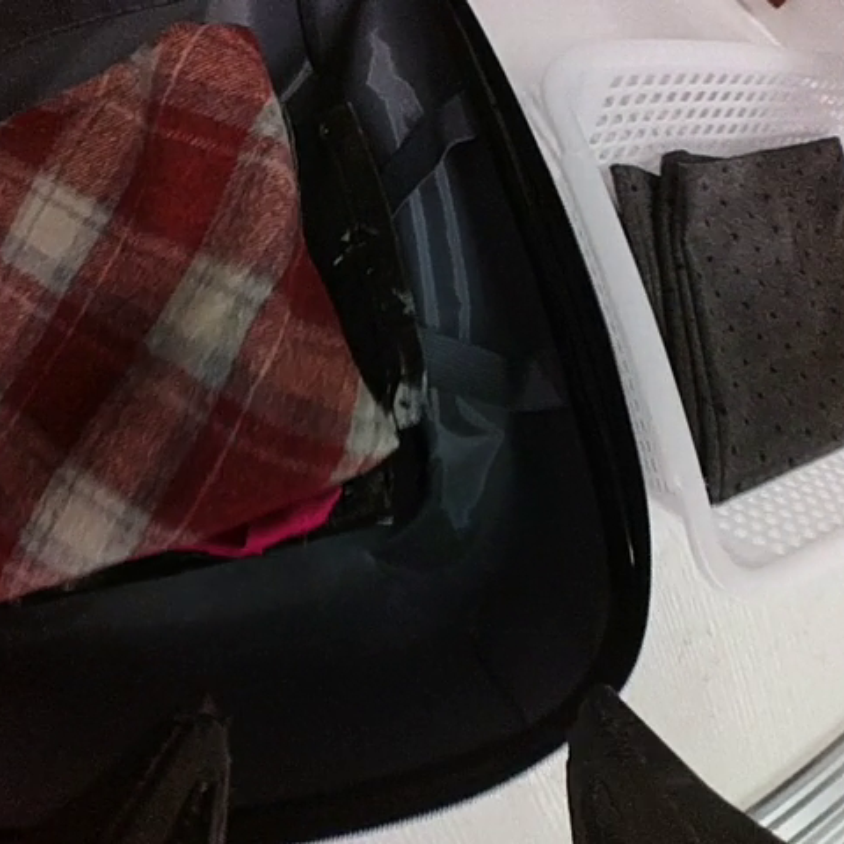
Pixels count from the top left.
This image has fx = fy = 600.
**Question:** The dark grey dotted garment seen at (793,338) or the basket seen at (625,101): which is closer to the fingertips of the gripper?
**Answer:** the basket

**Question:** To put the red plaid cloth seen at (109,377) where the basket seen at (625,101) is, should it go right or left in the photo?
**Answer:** right

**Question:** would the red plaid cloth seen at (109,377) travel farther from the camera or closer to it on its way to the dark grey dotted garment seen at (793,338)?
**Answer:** farther

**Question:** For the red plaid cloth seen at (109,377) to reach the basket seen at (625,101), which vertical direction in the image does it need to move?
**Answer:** up

